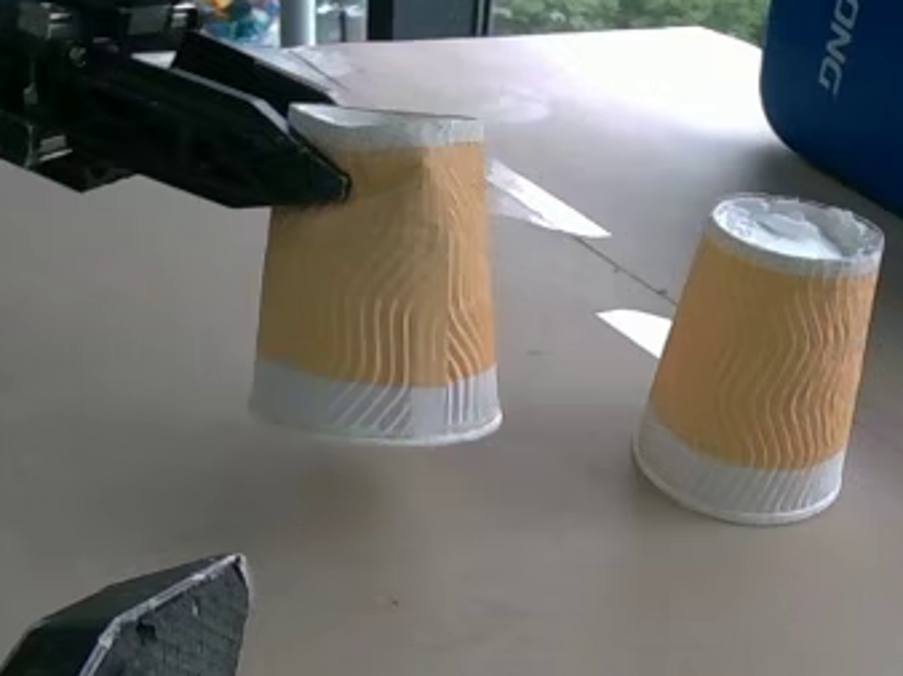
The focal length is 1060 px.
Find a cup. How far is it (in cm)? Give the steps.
Pixel: (752, 399)
Edge pixels: (727, 520), (785, 199)
Span in pixels = √((785 − 727)² + (520 − 199)²) = 326 px
Real span ≈ 10.0 cm
Distance = focal length × real span / span in pixels = 1060 × 10.0 / 326 = 32.5 cm
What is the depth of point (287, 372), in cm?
30.5
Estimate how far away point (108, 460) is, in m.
0.317
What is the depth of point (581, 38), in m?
0.809
